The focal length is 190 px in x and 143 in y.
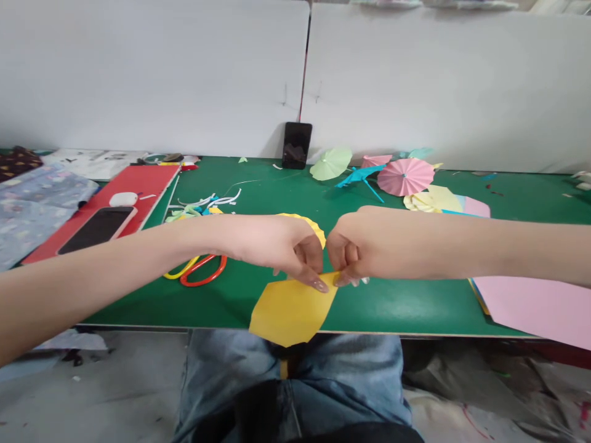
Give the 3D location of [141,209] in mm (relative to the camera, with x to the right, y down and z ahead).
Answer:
(-338, -35, 412)

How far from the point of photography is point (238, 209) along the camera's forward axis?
46.0cm

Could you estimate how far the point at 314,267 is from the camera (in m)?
0.178

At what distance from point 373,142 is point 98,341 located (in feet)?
4.262

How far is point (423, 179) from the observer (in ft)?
1.651

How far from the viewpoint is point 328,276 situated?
17.9 centimetres

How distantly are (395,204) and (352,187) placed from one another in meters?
0.129

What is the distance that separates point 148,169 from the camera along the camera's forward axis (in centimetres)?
54.8

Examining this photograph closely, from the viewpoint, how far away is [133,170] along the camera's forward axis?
0.541 m

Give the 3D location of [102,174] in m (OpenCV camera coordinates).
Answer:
(-0.545, -0.177, 0.524)

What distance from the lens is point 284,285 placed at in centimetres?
17.5

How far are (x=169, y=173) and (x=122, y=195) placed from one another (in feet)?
0.511

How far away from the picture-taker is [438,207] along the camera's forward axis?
505 mm

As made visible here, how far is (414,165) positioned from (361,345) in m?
0.555

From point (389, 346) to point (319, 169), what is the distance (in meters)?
0.558

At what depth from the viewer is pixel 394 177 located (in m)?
0.521

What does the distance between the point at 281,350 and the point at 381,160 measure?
2.167 ft

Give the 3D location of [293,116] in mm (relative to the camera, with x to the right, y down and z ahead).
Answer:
(-6, -369, 509)
